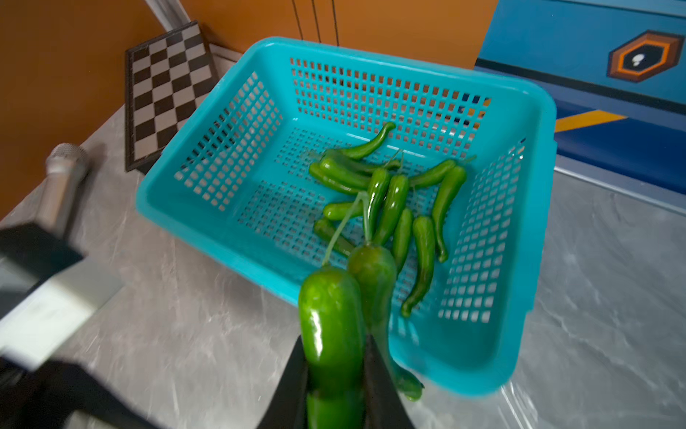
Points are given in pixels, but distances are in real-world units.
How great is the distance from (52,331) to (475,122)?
0.353 m

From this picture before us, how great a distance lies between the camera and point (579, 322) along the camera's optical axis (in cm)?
25.2

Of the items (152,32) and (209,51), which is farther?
(152,32)

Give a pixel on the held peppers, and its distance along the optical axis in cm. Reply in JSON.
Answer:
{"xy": [330, 317], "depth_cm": 7.7}

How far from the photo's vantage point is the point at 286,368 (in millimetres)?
76

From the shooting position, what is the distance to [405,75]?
0.276 m

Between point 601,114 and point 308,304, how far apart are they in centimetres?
39.2

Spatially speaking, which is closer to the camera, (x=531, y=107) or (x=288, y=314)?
(x=531, y=107)

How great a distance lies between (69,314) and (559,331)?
363 mm

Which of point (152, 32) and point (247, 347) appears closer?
point (247, 347)

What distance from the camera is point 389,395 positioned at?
0.218ft

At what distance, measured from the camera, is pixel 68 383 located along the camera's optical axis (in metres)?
0.136

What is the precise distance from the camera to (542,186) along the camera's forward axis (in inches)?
7.84

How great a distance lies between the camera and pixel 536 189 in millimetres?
198

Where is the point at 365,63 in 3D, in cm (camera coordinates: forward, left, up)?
(28.4, -2.6, 16.5)

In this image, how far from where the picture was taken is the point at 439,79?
0.867 feet

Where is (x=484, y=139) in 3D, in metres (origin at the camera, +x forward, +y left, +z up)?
(0.289, -0.163, 0.082)

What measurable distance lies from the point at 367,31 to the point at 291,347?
400mm
